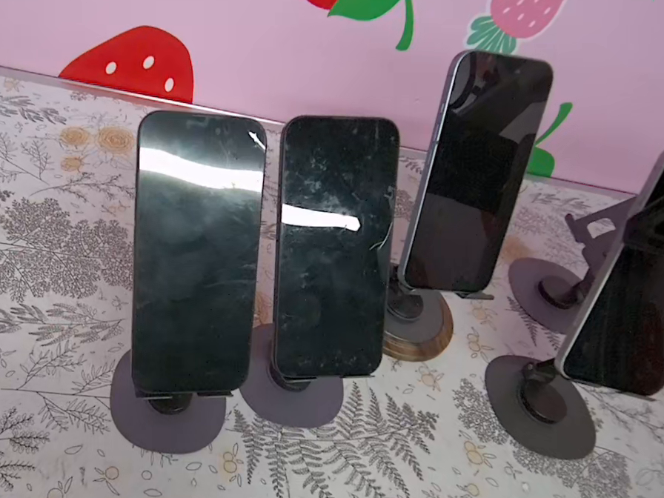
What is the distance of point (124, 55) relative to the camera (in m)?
0.534

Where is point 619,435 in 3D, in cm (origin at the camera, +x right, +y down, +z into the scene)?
(21.2, 14.0, 46.1)

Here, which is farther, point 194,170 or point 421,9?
point 421,9

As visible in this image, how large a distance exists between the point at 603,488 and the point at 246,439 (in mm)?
265

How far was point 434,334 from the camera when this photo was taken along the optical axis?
0.448 meters

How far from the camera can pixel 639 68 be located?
0.636 meters

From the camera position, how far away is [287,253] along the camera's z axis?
305 mm

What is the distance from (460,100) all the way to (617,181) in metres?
0.443

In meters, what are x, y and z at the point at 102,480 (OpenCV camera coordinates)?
(-0.142, 0.137, 0.278)

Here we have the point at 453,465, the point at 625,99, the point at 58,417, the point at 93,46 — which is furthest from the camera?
the point at 625,99

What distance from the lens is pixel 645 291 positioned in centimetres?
38.5

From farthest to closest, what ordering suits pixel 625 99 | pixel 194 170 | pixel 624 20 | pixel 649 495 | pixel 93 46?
pixel 625 99 → pixel 624 20 → pixel 93 46 → pixel 649 495 → pixel 194 170

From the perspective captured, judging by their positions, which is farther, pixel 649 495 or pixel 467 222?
pixel 649 495

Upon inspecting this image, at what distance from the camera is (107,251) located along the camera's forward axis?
15.27 inches

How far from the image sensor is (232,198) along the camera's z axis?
0.901ft

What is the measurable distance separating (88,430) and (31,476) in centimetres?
4.4

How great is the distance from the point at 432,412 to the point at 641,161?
0.456 m

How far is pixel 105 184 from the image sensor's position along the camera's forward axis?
43.3 cm

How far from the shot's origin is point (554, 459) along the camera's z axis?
422 millimetres

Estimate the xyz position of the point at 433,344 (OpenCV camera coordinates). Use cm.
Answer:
(7.5, 7.6, 44.3)

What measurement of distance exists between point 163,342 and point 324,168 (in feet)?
0.439

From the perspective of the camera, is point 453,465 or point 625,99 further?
point 625,99

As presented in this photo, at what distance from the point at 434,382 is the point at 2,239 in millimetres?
367
